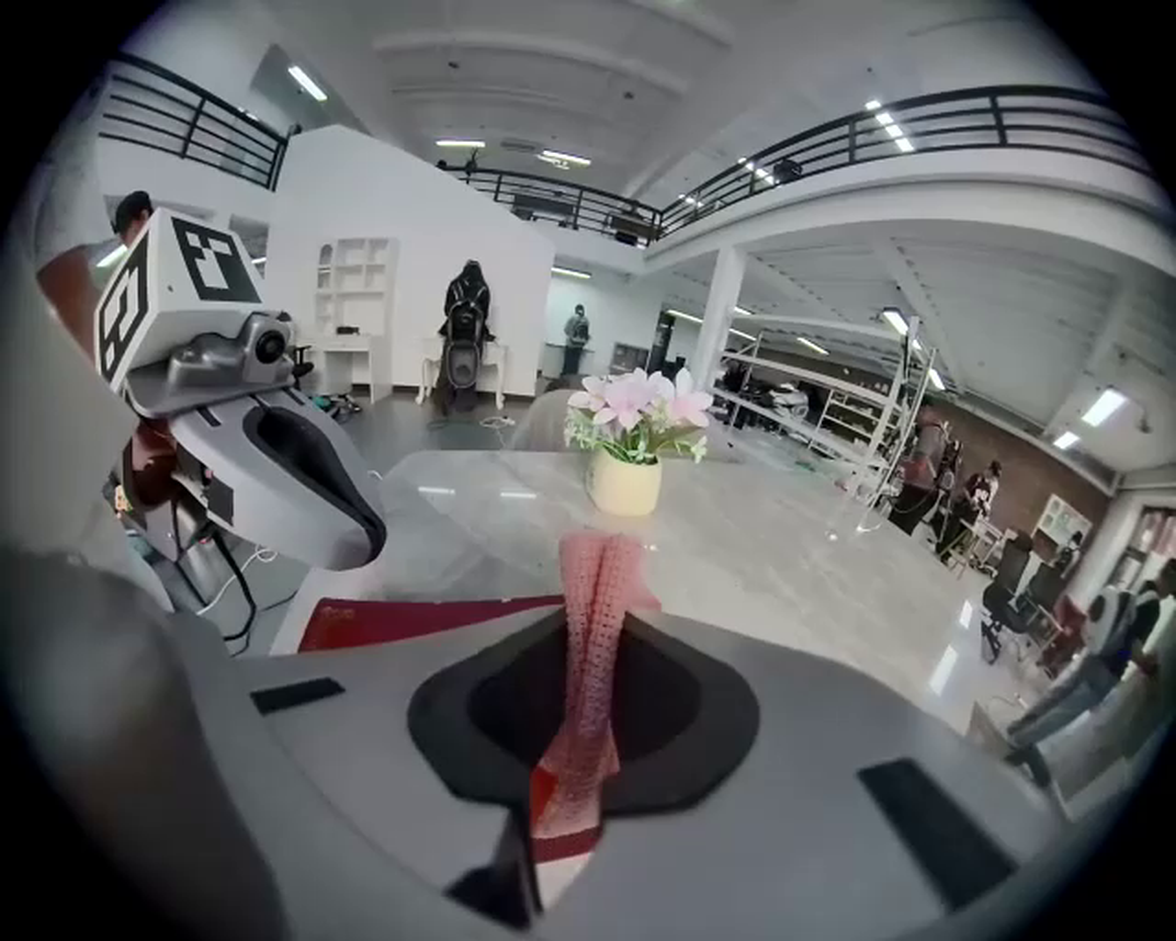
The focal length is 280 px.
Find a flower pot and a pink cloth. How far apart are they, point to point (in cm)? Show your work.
Flower pot: pixel (621, 487), depth: about 36.9 cm
Pink cloth: pixel (598, 563), depth: about 9.4 cm
Offset across the image: about 3.7 cm
Depth offset = 36.9 - 9.4 = 27.5 cm
Total distance = sqrt(offset across the image^2 + depth offset^2) = sqrt(3.7^2 + 27.5^2) = 27.7 cm
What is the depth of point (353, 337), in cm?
238.3
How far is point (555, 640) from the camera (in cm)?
7.9
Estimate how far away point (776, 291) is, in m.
3.48
